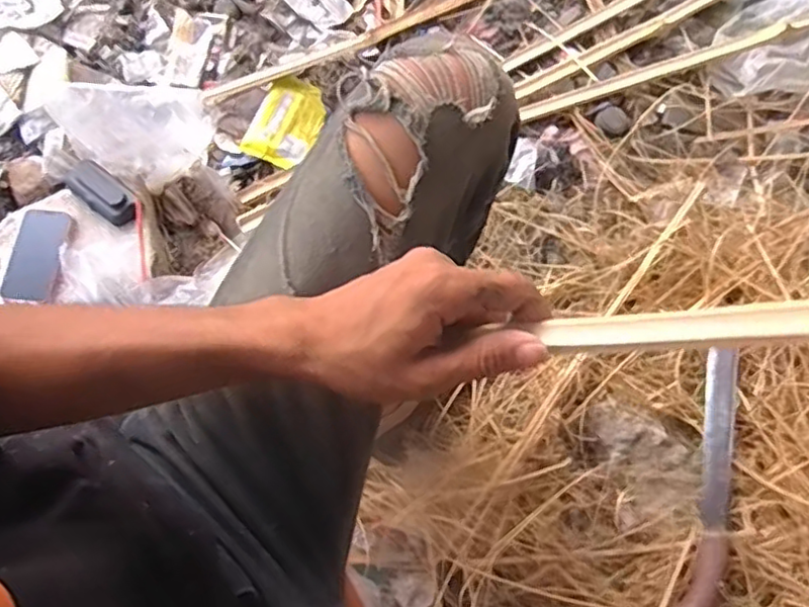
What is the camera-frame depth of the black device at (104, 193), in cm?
87.4
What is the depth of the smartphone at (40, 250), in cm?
90.8
